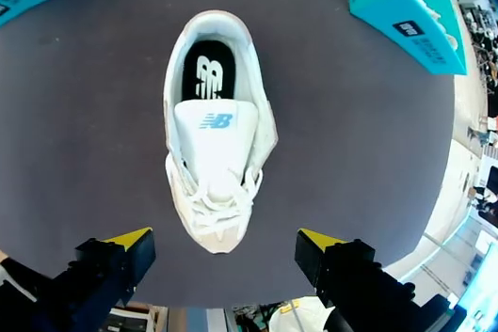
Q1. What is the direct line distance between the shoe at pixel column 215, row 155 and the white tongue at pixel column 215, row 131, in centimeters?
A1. It's about 2.3 cm.

